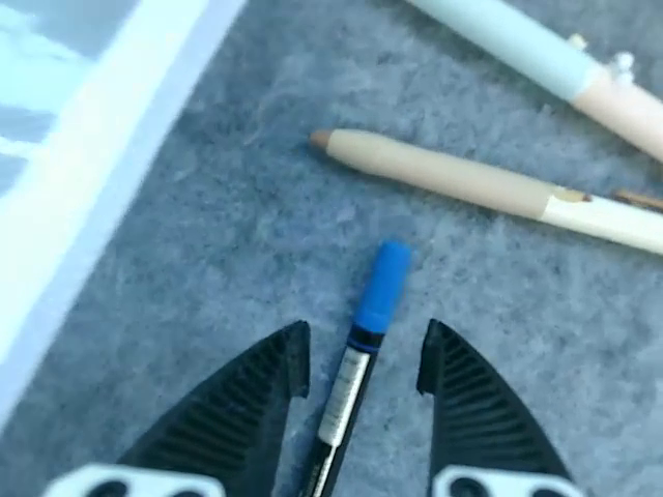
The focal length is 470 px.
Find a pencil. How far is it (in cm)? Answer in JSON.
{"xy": [447, 176], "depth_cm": 13.1}
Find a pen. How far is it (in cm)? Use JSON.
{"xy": [377, 290], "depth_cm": 13.3}
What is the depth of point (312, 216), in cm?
14.0
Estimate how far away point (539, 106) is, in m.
0.136
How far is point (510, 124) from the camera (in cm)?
13.7
